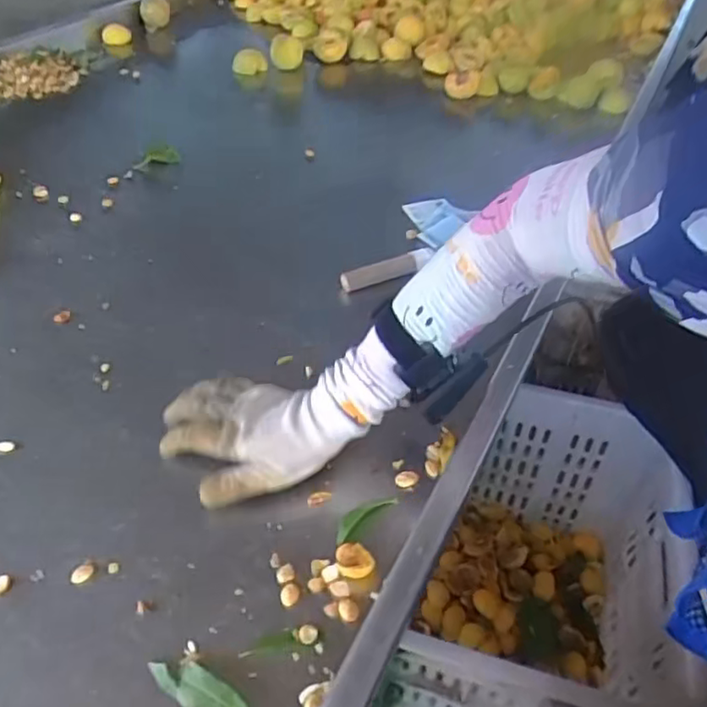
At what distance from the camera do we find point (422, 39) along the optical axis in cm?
128.0

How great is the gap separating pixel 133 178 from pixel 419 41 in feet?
2.247

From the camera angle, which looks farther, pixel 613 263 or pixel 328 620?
pixel 328 620

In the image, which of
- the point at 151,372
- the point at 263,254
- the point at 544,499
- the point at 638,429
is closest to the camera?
the point at 151,372

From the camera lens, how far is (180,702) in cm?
39.0

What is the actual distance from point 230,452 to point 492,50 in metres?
1.019

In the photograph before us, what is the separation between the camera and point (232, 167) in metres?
0.932

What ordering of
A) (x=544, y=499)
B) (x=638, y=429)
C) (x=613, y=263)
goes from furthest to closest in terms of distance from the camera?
(x=544, y=499), (x=638, y=429), (x=613, y=263)

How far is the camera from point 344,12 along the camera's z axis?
137.0 cm

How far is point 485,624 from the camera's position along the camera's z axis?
79.4 centimetres

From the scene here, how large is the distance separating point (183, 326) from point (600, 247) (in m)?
0.434

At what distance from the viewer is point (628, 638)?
0.713 metres

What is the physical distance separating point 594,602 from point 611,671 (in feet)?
0.322

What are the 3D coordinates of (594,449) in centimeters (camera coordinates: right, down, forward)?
(30.6, 12.2, 79.7)

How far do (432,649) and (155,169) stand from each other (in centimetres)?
75.2

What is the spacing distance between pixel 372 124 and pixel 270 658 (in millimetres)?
854

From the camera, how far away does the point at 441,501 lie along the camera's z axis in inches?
17.55

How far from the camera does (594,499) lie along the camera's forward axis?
85.7cm

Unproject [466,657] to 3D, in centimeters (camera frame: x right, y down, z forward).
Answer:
(9.8, 26.3, 54.5)

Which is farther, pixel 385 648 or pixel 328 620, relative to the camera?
pixel 328 620

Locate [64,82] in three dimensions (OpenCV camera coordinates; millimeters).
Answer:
(-569, -534, 1241)

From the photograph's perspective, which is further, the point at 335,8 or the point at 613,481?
the point at 335,8

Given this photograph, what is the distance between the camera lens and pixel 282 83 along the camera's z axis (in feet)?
3.907
